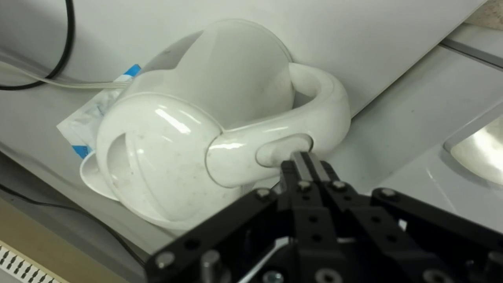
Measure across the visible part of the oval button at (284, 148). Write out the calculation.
Actual size ≈ 3.7 cm
Opposite edges: (257, 162), (309, 136)
Apparent size = √((309 - 257)² + (162 - 136)²) = 58 px
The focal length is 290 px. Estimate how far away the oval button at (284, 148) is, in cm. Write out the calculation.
Distance from the camera = focal length × actual size / apparent size = 290 × 3.7 / 58 = 18.5 cm
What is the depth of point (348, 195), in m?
0.124
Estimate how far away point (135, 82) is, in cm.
20.5
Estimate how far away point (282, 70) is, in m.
0.294
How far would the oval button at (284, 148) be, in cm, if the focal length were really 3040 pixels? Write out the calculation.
Distance from the camera = focal length × actual size / apparent size = 3040 × 3.7 / 58 = 193.9 cm
